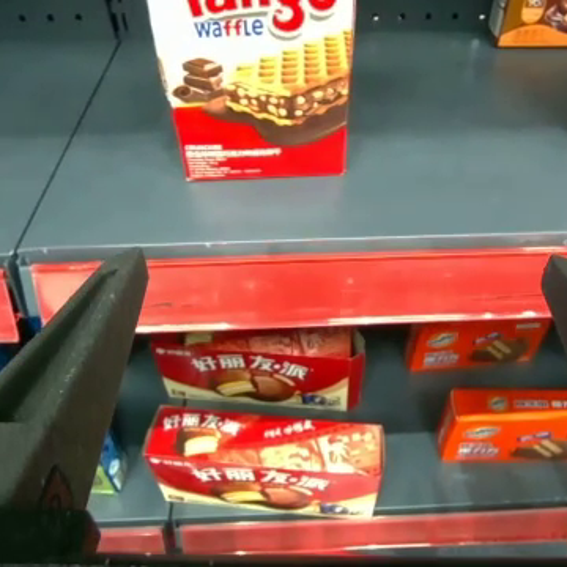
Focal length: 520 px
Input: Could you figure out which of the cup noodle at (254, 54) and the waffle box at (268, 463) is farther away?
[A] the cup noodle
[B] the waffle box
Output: B
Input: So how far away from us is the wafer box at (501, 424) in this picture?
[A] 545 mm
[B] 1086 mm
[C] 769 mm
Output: A
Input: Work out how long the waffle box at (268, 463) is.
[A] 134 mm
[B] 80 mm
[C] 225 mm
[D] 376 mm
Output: C
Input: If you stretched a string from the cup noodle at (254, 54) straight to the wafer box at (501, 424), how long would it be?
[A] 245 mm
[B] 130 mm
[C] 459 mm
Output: C
